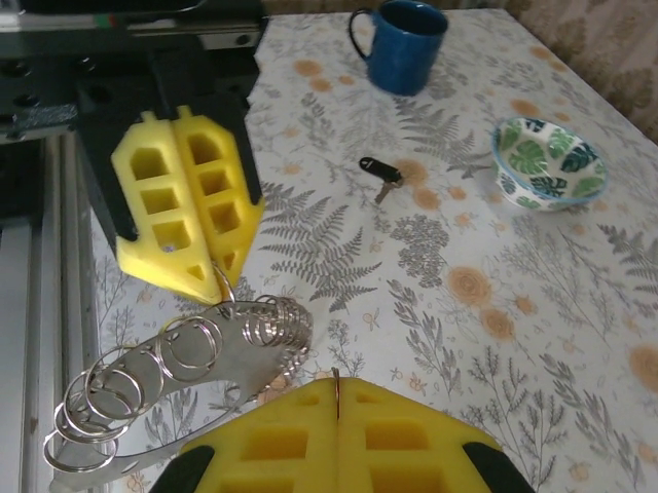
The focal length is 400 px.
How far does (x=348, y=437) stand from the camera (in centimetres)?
6.5

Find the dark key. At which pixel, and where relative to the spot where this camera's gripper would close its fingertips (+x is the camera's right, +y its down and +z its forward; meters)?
[378,173], offset (0.049, -0.114, 0.339)

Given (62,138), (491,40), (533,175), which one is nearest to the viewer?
(62,138)

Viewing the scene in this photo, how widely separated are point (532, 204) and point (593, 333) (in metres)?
0.13

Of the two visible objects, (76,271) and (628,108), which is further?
(628,108)

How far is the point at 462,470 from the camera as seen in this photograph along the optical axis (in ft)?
0.18

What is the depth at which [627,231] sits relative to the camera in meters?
0.44

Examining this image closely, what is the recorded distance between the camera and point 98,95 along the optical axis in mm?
118

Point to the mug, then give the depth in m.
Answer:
[403,46], 0.467 m

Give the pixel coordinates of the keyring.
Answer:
(175, 370)

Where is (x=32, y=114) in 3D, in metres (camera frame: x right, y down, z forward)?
(-0.096, -0.042, 0.127)

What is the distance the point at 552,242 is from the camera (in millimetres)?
416

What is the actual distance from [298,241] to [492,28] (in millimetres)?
579

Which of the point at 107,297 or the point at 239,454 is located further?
the point at 107,297

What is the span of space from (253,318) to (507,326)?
0.28 metres

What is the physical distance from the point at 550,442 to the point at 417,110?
39.3 cm

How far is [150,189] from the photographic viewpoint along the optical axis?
0.401 ft

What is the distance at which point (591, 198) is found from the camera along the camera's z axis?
1.255 feet

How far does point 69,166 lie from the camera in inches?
15.33

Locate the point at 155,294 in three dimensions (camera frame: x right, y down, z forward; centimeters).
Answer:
(-14.2, 3.9, 32.2)
